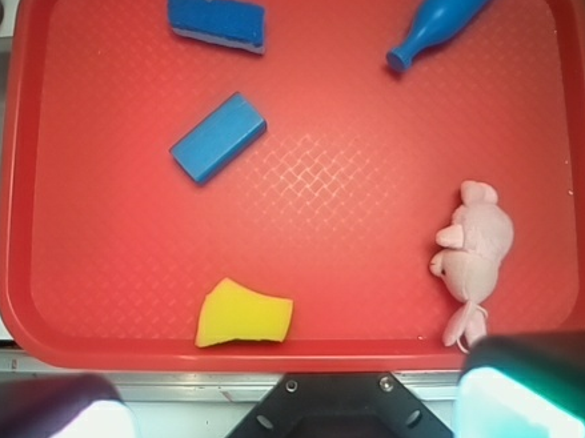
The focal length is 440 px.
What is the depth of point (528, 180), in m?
0.297
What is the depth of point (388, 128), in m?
0.297
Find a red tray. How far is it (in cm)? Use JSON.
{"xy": [324, 219], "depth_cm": 29.2}
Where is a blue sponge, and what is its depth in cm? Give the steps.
Pixel: (229, 23)
Edge pixels: (168, 11), (263, 30)
Apparent size = √((263 − 168)² + (30 − 11)²) = 97 px
True size ≈ 6.5 cm
Distance = focal length × true size ÷ apparent size = 440 × 6.5 ÷ 97 = 29.5 cm
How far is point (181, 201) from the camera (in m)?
0.291
